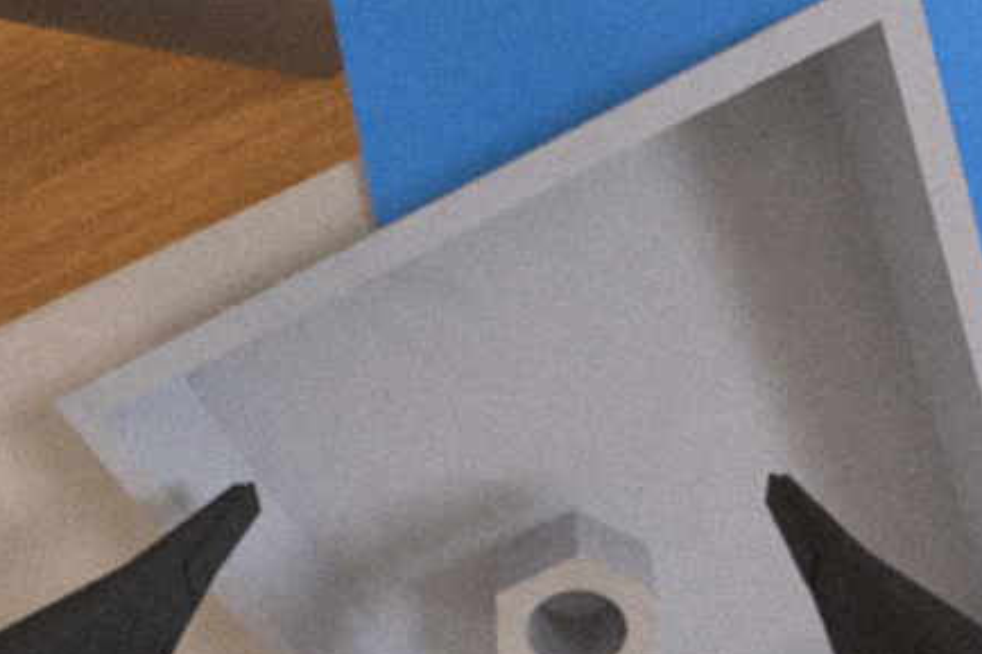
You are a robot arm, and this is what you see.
### What's the camera depth reading for the tray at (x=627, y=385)?
[1] 16.1 cm [2] 33.8 cm [3] 23.4 cm
[1]

### Is the TCP nearer the nut or the surface at (x=928, y=93)?
[1] the nut [2] the surface at (x=928, y=93)
[1]

### How much does the wrist need to advance for the fingertips to be even with the surface at (x=442, y=392)?
[1] 8.9 cm [2] 1.8 cm [3] 0.8 cm [4] 4.0 cm
[4]

### The tray, left or right of the fingertips, and how much?
[1] left by 2.5 cm [2] right by 2.5 cm
[2]

### To line the hand up with the surface at (x=442, y=392), how far left or right, and how far up or down?
left by 1.9 cm, up by 0.2 cm

